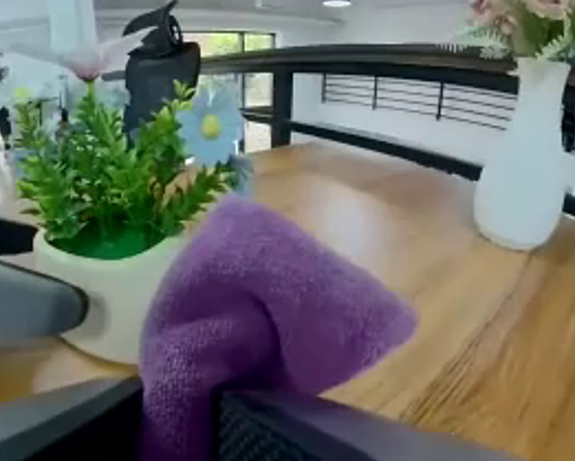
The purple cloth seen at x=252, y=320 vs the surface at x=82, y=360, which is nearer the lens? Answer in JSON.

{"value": "purple cloth seen at x=252, y=320"}

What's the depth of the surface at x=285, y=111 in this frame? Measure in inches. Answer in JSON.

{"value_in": 41.5}

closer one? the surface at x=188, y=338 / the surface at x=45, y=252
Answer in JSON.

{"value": "surface at x=188, y=338"}

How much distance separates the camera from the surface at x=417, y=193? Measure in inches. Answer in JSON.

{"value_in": 20.9}

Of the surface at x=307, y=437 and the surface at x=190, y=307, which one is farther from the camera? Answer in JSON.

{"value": "surface at x=190, y=307"}

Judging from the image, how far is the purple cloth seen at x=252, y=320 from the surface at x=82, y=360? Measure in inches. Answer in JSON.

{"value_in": 6.6}

